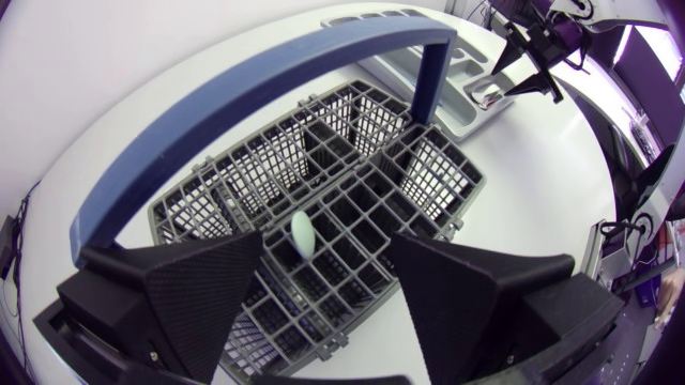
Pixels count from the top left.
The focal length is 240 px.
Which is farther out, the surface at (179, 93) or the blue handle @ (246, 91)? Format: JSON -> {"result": "surface at (179, 93)"}
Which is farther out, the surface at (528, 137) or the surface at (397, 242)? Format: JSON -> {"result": "surface at (528, 137)"}
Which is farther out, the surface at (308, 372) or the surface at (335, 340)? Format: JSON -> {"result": "surface at (308, 372)"}
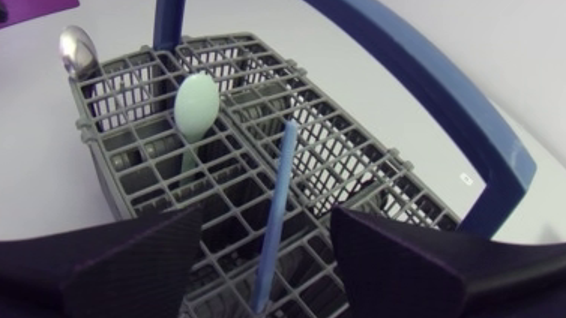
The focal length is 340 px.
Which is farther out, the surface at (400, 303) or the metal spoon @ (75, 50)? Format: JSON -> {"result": "metal spoon @ (75, 50)"}
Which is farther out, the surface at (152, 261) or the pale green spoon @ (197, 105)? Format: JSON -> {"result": "pale green spoon @ (197, 105)"}
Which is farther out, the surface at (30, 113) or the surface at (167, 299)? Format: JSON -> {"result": "surface at (30, 113)"}
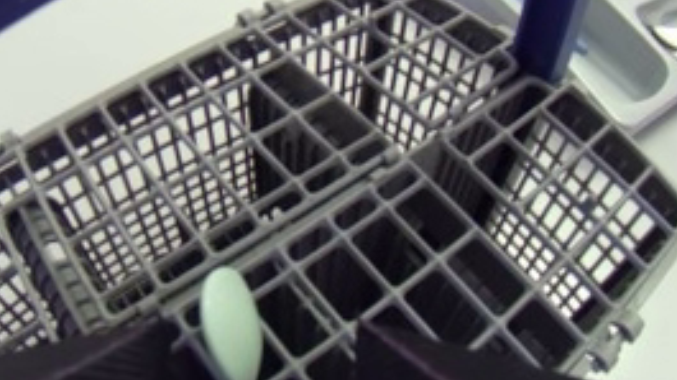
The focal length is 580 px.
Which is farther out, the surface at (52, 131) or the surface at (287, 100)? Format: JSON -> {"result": "surface at (287, 100)"}
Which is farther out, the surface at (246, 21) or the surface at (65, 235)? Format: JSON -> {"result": "surface at (246, 21)"}
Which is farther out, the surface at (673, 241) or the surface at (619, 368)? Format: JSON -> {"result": "surface at (619, 368)"}
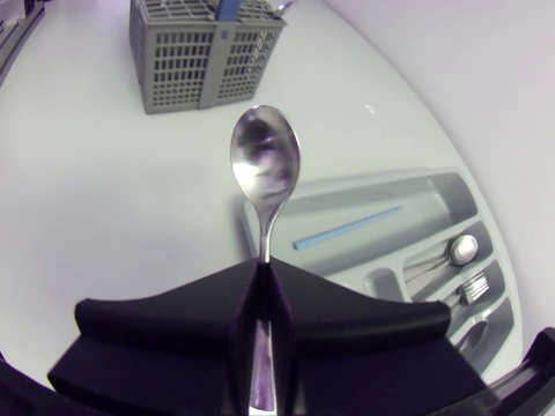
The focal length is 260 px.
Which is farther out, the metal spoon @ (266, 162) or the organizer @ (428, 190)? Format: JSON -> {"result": "organizer"}
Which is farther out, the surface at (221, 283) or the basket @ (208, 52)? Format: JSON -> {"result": "basket @ (208, 52)"}
